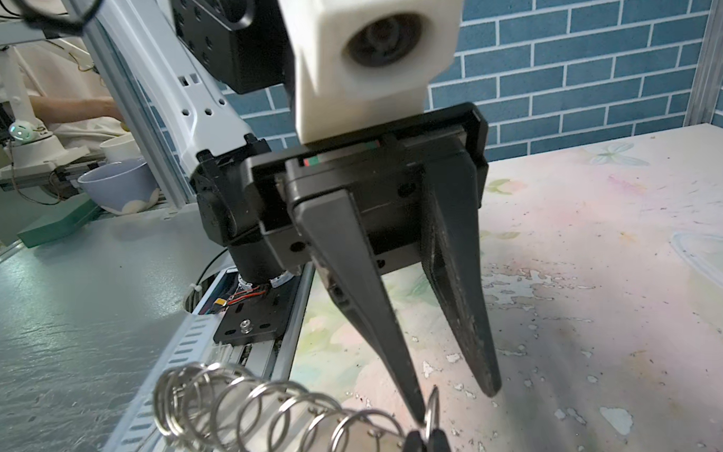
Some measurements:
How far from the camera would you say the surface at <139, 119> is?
~69 centimetres
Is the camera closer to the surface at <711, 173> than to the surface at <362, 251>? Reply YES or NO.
NO
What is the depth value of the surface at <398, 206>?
~14 centimetres
